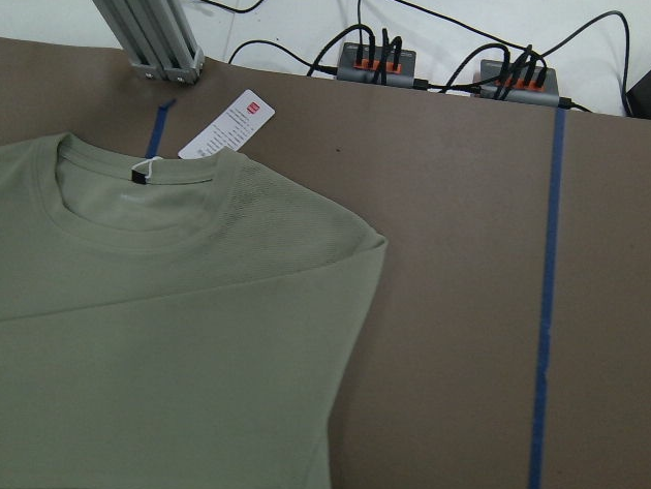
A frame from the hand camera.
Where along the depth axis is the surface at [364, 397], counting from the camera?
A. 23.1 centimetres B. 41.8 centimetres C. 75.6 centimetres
B. 41.8 centimetres
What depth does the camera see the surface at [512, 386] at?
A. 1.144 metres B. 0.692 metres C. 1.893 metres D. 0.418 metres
D. 0.418 metres
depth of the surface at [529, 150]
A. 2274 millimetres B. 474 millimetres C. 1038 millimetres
B. 474 millimetres
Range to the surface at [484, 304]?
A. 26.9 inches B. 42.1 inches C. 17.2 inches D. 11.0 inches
C. 17.2 inches
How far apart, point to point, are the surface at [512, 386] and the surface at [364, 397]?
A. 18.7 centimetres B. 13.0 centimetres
B. 13.0 centimetres
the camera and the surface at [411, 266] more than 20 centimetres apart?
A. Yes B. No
A. Yes
